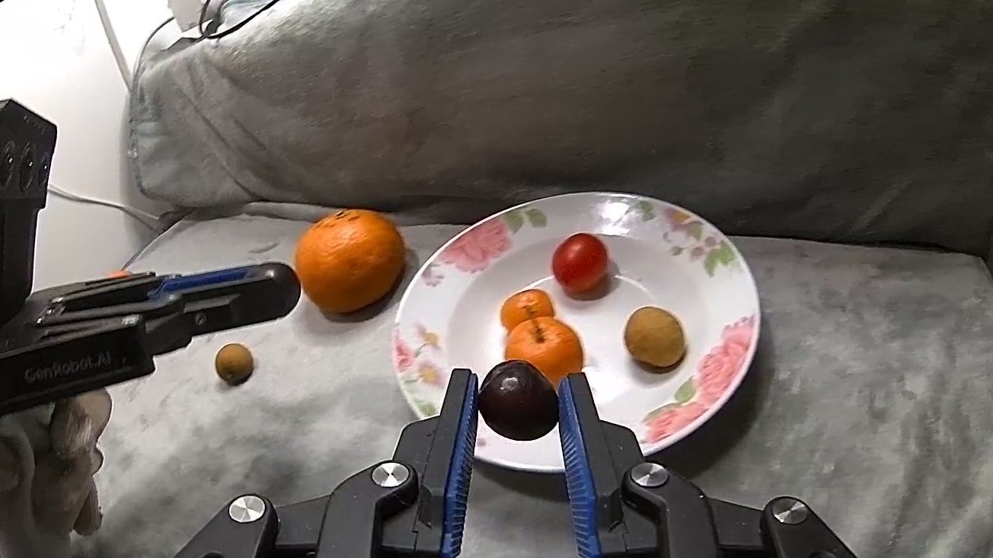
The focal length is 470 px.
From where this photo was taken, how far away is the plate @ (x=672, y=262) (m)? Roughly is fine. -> Close to 0.25 m.
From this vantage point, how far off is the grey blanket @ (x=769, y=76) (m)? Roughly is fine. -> About 0.21 m from the camera.
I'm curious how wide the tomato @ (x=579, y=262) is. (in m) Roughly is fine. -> Something like 0.03 m.
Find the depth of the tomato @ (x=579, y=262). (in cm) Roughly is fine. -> Its depth is about 25 cm.
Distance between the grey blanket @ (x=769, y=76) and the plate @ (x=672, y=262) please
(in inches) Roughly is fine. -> Best guess: 5 in.
